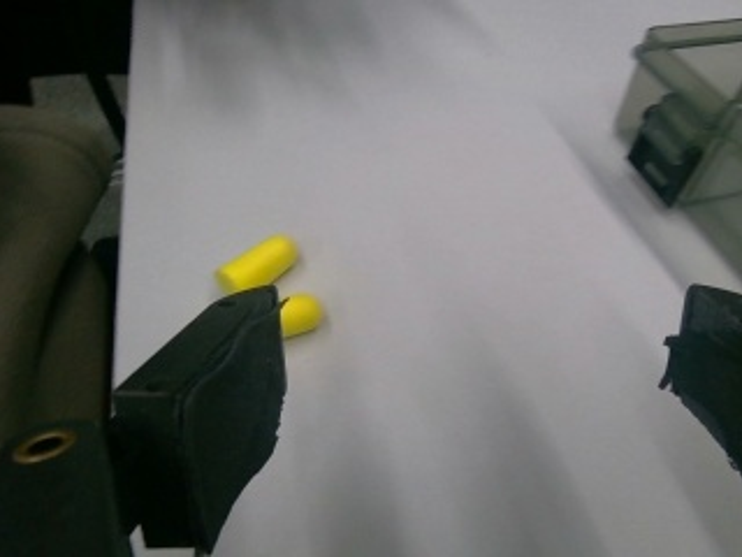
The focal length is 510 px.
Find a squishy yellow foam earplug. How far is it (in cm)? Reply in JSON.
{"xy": [260, 265], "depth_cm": 14.6}
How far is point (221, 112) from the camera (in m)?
0.20
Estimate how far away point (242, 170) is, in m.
0.18
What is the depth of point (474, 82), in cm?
23.1
